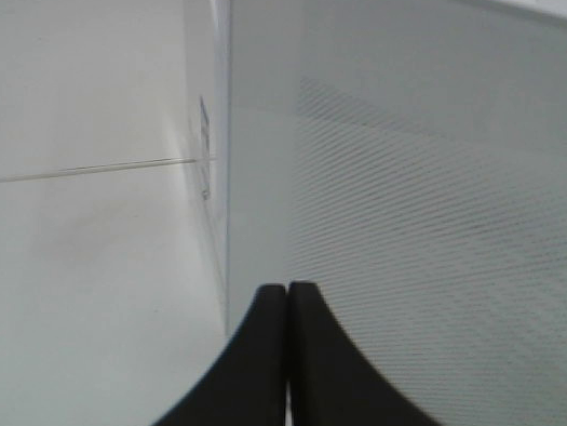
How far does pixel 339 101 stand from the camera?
0.194m

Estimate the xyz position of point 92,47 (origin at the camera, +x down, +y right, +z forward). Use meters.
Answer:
(-0.245, -0.283, 0.777)

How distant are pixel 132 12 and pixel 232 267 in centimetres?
74.4

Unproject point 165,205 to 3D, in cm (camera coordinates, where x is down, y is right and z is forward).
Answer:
(-0.7, -10.8, 49.0)

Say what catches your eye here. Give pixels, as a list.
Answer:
- door [424,212]

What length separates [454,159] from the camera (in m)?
0.172

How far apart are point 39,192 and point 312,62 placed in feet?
1.281

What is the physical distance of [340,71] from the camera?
18.7cm

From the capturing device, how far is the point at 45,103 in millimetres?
644

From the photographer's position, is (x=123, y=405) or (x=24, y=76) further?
(x=24, y=76)

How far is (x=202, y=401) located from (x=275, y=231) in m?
0.186

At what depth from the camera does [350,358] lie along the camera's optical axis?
3.46 inches

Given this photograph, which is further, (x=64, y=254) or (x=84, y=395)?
(x=64, y=254)

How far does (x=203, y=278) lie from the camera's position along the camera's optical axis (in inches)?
16.52

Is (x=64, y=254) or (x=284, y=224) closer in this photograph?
(x=284, y=224)

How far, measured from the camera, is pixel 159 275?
420 millimetres

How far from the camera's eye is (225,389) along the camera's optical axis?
7.9 cm

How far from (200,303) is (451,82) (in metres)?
0.283
